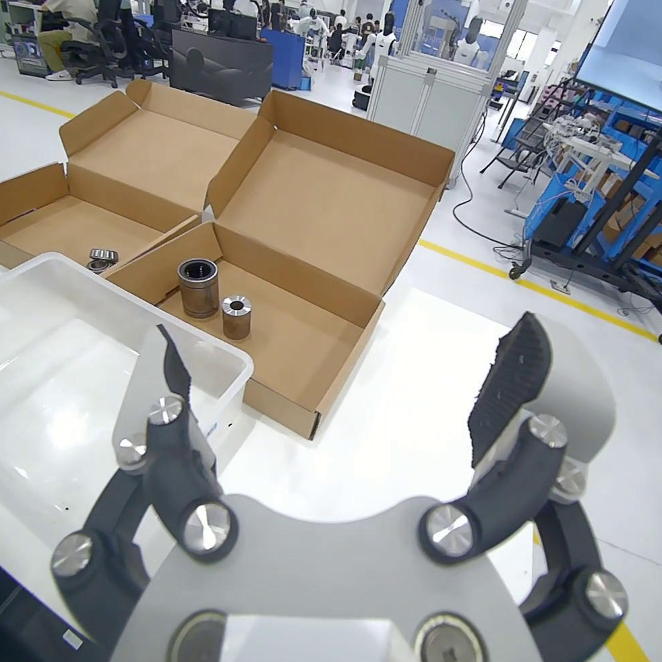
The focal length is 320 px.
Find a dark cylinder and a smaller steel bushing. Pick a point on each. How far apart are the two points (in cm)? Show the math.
Dark cylinder: at (198, 288), depth ≈ 42.4 cm
Smaller steel bushing: at (237, 317), depth ≈ 41.8 cm
Difference in the image plane ≈ 6.5 cm
Depth difference = 42.4 − 41.8 = 0.6 cm
Total distance = √(difference in the image plane² + depth difference²) = √(6.5² + 0.6²) = 6.5 cm
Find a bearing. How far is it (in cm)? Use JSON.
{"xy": [102, 257], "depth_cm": 47.3}
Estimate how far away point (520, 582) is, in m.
0.29
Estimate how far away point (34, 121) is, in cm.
210.8
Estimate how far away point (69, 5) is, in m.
2.43
